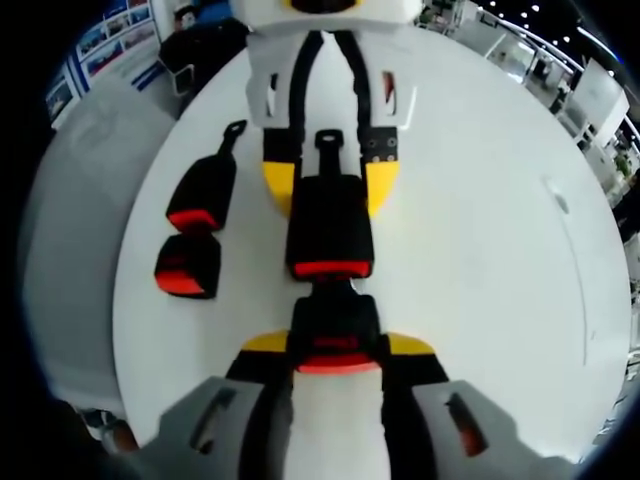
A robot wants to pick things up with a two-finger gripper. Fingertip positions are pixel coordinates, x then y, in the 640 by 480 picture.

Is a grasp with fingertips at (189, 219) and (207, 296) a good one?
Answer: No

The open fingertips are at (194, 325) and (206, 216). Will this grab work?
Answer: No

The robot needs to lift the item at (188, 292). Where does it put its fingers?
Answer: [[159, 293], [237, 245]]

